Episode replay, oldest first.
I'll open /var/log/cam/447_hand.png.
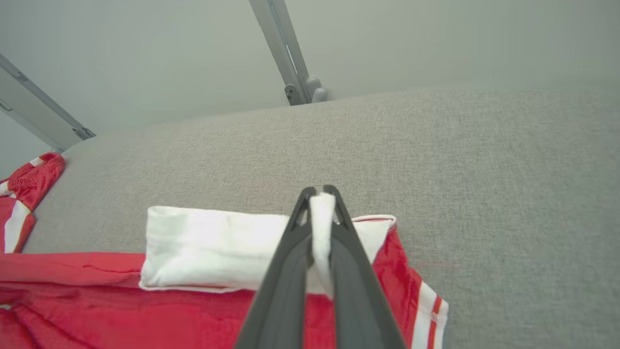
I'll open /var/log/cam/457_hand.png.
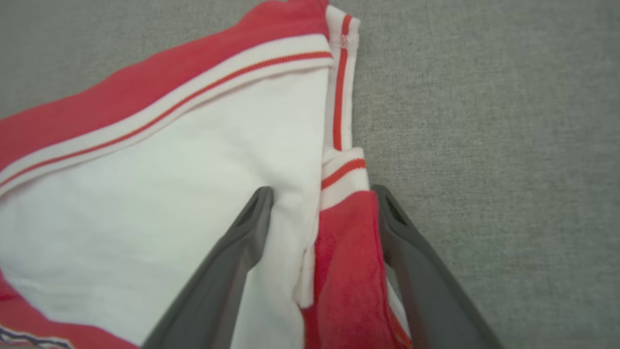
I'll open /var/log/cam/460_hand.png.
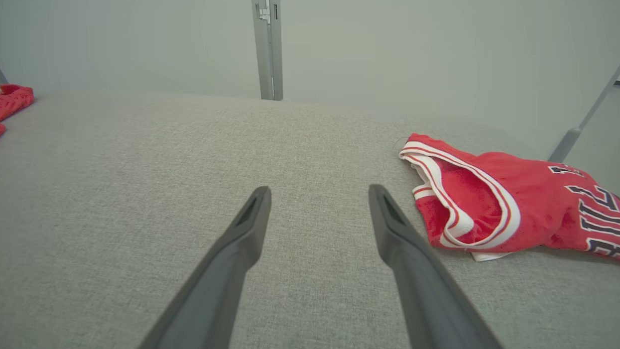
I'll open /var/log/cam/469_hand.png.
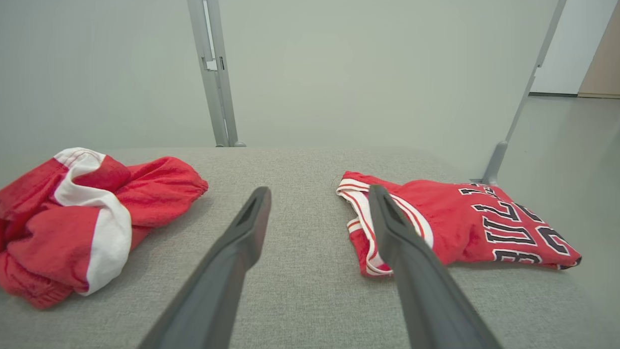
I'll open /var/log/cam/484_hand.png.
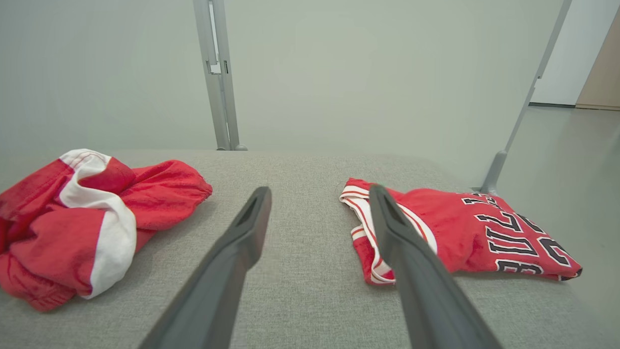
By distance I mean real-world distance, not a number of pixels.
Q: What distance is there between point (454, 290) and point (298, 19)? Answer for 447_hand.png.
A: 59.4 cm
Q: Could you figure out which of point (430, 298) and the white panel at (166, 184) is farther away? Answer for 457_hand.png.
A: The white panel at (166, 184)
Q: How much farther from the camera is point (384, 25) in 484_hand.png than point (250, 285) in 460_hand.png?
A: 49.7 cm
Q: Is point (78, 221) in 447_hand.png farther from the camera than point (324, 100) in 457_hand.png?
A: Yes
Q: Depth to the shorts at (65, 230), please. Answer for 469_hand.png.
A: 19.6 cm
